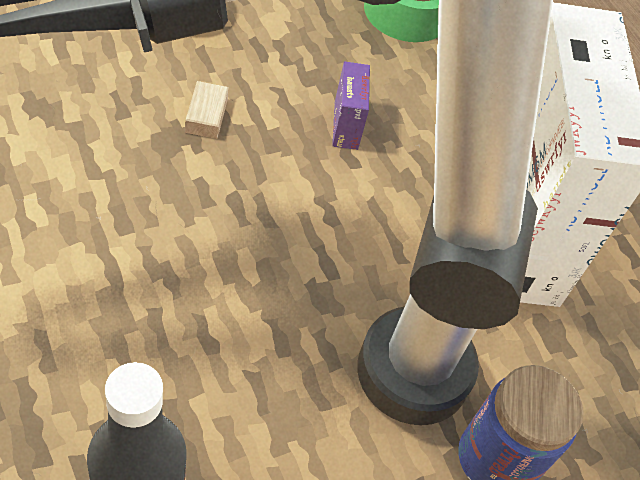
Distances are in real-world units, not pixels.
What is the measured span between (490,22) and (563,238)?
34.6cm

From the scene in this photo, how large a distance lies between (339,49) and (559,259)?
1.193 feet

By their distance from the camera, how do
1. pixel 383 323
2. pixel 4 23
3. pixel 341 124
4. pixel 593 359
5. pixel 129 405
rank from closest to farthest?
1. pixel 129 405
2. pixel 4 23
3. pixel 383 323
4. pixel 593 359
5. pixel 341 124

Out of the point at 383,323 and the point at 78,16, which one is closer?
the point at 78,16

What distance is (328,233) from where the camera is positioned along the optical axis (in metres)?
0.85

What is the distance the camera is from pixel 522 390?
2.152 ft

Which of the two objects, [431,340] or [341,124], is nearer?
[431,340]

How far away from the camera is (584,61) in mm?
729

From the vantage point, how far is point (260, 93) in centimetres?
93.8

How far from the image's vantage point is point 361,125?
88.2 cm

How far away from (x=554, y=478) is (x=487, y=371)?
4.10 inches

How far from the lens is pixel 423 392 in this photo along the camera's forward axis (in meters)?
0.72

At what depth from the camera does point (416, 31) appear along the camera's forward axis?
1.00 metres

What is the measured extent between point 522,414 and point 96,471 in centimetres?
29.7

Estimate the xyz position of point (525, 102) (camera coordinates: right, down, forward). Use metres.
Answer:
(0.111, -0.074, 0.488)

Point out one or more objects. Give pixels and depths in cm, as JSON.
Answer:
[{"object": "box", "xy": [351, 105], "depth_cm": 86.3}, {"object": "jar", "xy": [521, 426], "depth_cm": 63.9}]

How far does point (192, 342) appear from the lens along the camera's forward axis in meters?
0.76

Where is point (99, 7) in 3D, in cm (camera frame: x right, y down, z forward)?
(-14.3, -15.1, 58.9)
